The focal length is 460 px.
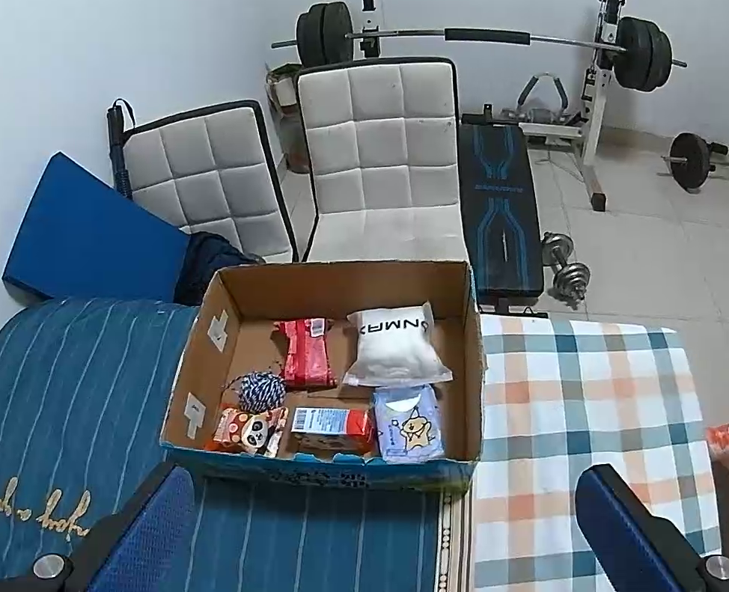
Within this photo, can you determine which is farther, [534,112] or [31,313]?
[534,112]

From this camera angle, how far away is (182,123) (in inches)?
38.77

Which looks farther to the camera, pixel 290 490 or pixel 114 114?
pixel 114 114

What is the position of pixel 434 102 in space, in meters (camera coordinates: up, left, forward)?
(0.472, -0.165, 1.049)

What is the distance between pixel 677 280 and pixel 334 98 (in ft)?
4.677

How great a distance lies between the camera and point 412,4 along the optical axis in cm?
172.1

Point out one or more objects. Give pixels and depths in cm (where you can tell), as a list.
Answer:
- pale blue tissue pack (409, 424): 49.7 cm
- open brown cardboard box (465, 366)
- white pillow-shaped pouch (397, 352): 53.1 cm
- blue-white yarn ball (260, 389): 52.2 cm
- red wrapped packet (305, 354): 57.7 cm

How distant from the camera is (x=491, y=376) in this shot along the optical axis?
56.3 cm

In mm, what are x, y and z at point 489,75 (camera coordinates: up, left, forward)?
(1032, -563, 1925)

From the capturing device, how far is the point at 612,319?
4.700ft

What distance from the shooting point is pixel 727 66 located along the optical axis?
1577 mm

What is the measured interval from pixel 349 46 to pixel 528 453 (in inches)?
66.81

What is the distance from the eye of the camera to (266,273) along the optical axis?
58.8cm

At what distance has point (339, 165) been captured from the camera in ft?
3.890

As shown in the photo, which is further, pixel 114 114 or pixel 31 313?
pixel 114 114

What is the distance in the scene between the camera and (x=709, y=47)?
1.540m

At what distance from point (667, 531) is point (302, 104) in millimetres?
1148

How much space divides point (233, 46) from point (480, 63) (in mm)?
1079
